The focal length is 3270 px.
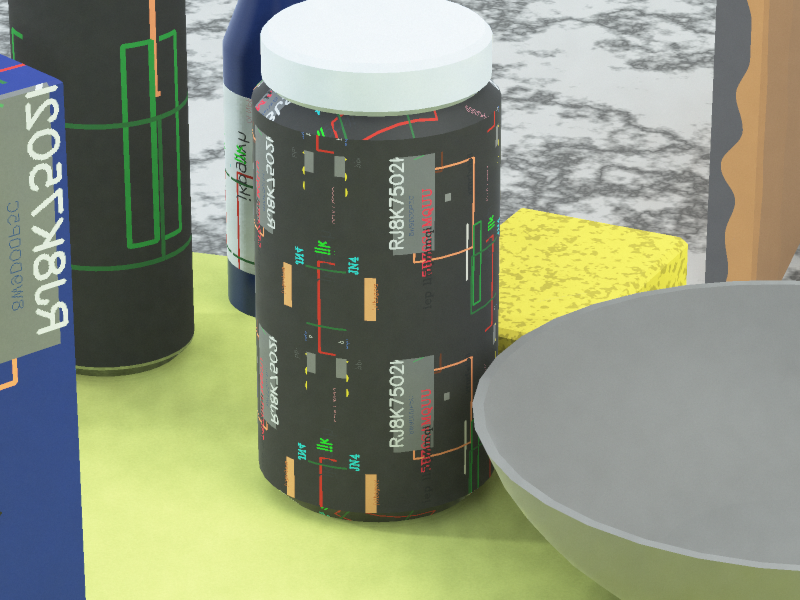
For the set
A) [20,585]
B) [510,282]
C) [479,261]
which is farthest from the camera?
[510,282]

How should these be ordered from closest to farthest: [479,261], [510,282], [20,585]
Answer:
1. [20,585]
2. [479,261]
3. [510,282]

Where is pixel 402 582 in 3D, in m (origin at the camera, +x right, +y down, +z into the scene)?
(0.001, 0.077, 0.889)

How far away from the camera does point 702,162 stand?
320.7 centimetres

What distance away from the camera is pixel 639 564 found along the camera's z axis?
2.663 ft

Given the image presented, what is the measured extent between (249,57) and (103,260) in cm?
8.1

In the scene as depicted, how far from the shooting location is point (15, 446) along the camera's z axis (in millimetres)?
739

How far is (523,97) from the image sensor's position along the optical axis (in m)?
3.375

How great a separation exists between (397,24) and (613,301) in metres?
0.108

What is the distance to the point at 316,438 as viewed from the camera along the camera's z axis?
90.9 cm

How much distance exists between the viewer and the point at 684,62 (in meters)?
3.473

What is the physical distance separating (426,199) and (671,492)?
0.117 m

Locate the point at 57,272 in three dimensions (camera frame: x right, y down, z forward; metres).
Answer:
(-0.077, -0.006, 0.732)

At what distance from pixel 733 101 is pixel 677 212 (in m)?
0.385

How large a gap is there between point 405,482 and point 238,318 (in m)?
0.156

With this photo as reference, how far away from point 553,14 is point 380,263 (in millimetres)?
2757

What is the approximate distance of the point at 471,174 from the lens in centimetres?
88.5

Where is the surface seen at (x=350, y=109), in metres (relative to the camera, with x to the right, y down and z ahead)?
(-0.013, -0.051, 0.869)

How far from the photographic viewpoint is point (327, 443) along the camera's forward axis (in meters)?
0.908

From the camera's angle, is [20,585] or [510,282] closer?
[20,585]

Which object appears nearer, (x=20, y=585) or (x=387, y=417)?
(x=20, y=585)

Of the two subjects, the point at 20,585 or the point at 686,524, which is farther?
the point at 686,524

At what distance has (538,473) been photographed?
2.930 feet
